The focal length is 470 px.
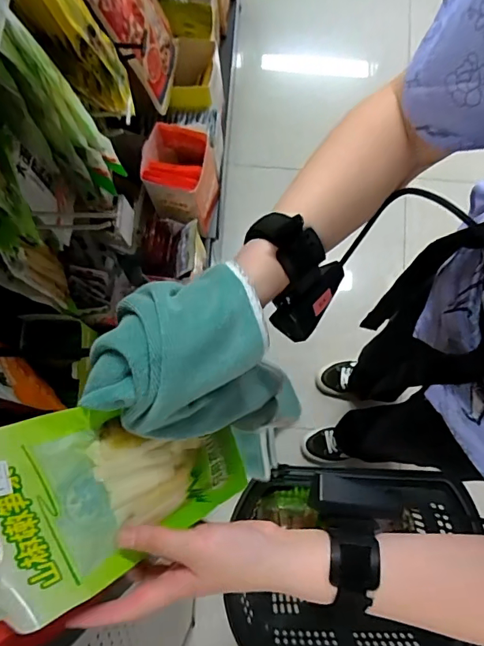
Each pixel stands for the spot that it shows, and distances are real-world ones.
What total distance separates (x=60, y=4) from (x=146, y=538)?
1.753 ft

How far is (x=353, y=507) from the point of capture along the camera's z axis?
1.093 ft

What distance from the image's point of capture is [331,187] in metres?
0.36

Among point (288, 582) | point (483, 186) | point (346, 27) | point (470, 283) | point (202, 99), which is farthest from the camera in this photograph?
point (346, 27)

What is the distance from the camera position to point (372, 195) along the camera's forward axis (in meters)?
0.36

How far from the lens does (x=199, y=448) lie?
1.185 feet

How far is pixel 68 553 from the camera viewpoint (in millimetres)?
298

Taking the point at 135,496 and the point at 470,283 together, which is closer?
the point at 135,496

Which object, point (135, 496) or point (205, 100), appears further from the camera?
point (205, 100)

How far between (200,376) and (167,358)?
2.5 centimetres

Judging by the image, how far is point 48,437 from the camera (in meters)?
0.29

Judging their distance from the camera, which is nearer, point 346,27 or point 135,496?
point 135,496

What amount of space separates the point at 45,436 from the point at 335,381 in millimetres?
1034

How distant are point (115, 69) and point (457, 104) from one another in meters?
0.47

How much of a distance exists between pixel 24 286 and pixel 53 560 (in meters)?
0.52

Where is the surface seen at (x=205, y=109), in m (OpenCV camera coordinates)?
(-0.069, -0.431, 1.044)

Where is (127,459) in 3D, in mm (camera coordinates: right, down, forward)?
(-77, 98, 318)

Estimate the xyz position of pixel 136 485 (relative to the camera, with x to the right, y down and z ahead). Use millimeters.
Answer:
(-73, 119, 326)

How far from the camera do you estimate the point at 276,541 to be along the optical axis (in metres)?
0.31

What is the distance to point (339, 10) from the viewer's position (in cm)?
172.5

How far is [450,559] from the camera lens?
0.31m

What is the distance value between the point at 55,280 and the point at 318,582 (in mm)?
692

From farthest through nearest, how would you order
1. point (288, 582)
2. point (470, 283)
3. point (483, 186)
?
point (483, 186) > point (470, 283) > point (288, 582)
